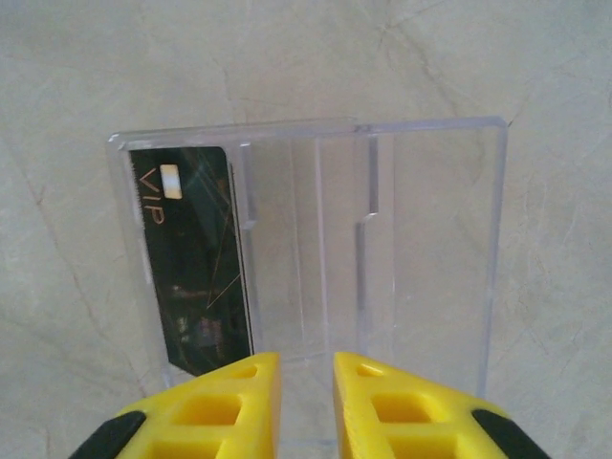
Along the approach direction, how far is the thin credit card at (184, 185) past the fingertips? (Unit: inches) Still 1.8 in.
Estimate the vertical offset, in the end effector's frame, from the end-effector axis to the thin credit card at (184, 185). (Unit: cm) Move the gripper 3.3 cm up.
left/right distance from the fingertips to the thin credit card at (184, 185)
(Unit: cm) That's 3.9 cm left.
